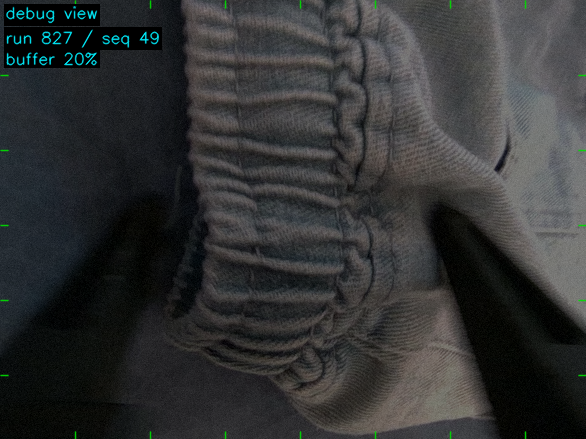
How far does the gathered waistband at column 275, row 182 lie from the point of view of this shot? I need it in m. ~0.105 m.
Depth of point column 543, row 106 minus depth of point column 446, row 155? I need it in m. ~0.082 m.
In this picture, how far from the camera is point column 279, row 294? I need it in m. ~0.102 m.
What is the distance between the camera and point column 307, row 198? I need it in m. ~0.107 m.
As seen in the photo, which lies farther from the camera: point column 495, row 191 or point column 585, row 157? Point column 585, row 157.
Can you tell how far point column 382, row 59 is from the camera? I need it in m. ~0.106 m.
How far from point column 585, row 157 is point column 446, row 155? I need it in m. ~0.137 m.
